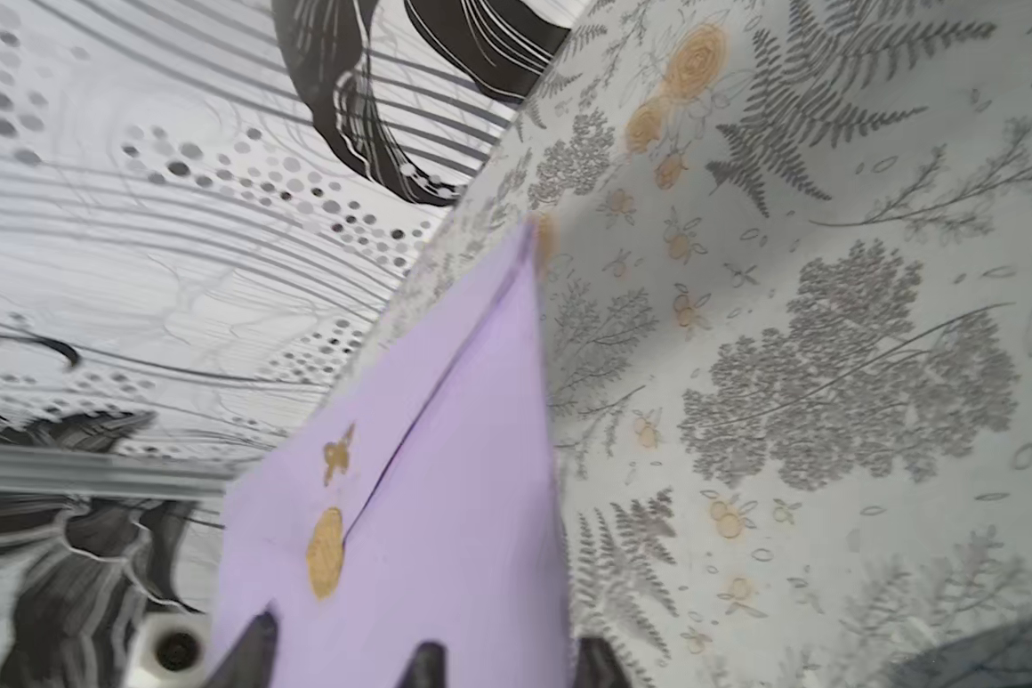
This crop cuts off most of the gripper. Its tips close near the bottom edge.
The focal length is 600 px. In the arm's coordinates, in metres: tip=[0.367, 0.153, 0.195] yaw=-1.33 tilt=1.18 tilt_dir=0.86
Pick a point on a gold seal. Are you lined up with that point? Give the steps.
Gold seal: pixel (326, 548)
Spot straight below the gripper: (974, 639)
Error right in the picture ≈ -0.116 m
Error up in the picture ≈ 0.023 m
Picture right, in the arm's axes = (cos(yaw), sin(yaw)) = (cos(-1.33), sin(-1.33)) = (0.238, -0.971)
Picture up, in the arm's axes = (-sin(yaw), cos(yaw)) = (0.971, 0.238)
Move = error right × picture right + error up × picture up = -0.116 × (0.238, -0.971) + 0.023 × (0.971, 0.238) = (-0.005, 0.118) m
New position = tip + move = (0.367, 0.153) + (-0.005, 0.118) = (0.362, 0.271) m
Length of the move = √((-0.005)² + 0.118²) = 0.118 m
Lined up (within 0.02 m)? 0.118 ≥ 0.02, so no
